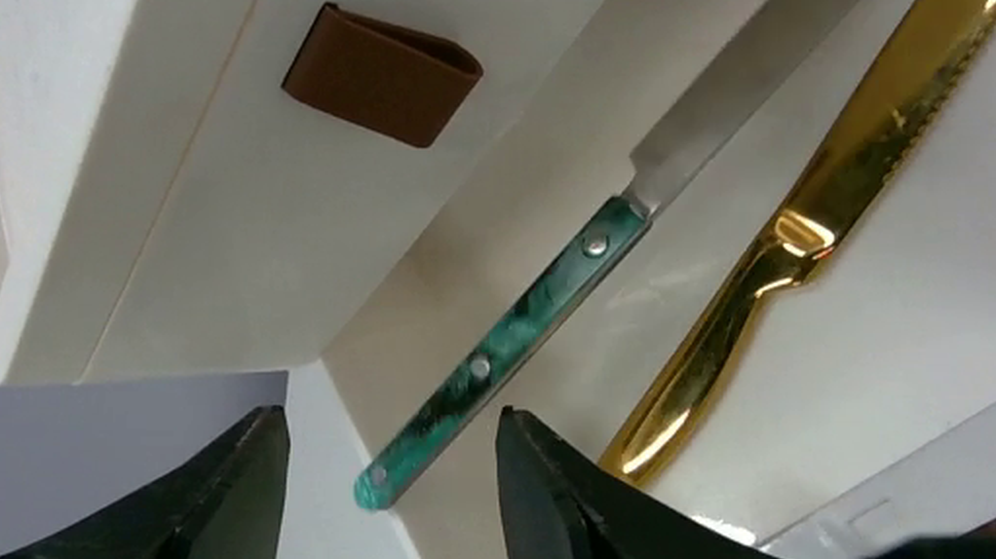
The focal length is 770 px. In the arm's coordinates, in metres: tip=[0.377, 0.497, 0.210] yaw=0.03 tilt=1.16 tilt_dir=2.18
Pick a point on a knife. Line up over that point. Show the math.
Knife: pixel (909, 82)
Going straight down, the gripper lands at: (698, 395)
Offset right in the image: about 0.054 m
Offset up in the image: about 0.075 m
Image right, in the arm's axes = (cos(yaw), sin(yaw)) = (cos(0.03), sin(0.03)) = (1.000, 0.030)
Image up, in the arm's axes = (-sin(yaw), cos(yaw)) = (-0.030, 1.000)
Move = offset right * image right + offset up * image up = 0.054 * (1.000, 0.030) + 0.075 * (-0.030, 1.000) = (0.052, 0.077) m
New position = tip + move = (0.377, 0.497) + (0.052, 0.077) = (0.429, 0.574) m
Distance to move = sqrt(0.052^2 + 0.077^2) = 0.093 m
Lined up to begin with (within 0.02 m)? 0.093 >= 0.02, so no
